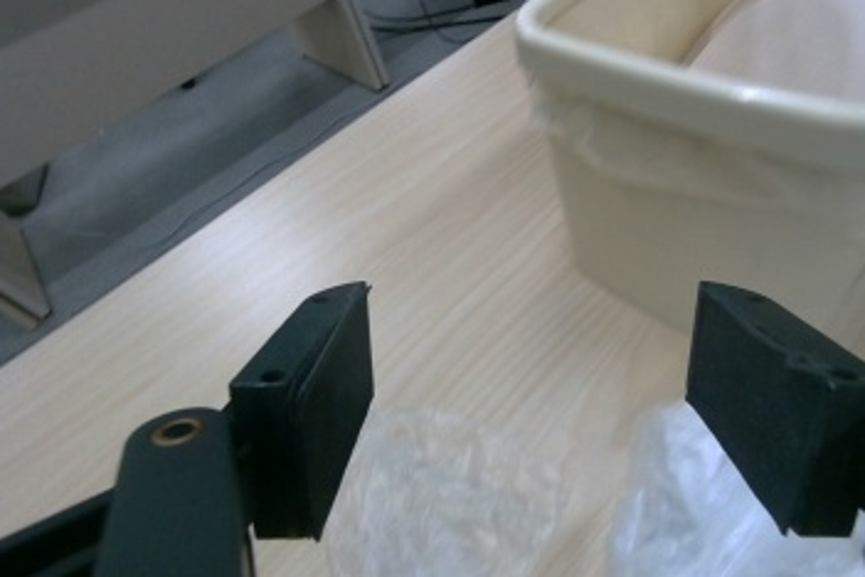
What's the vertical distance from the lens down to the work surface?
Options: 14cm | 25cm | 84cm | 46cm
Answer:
25cm
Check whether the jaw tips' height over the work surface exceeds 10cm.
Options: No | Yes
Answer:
Yes
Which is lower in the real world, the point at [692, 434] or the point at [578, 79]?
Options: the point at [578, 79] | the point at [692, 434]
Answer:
the point at [692, 434]
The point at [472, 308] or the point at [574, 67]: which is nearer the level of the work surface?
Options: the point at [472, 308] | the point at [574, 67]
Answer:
the point at [472, 308]
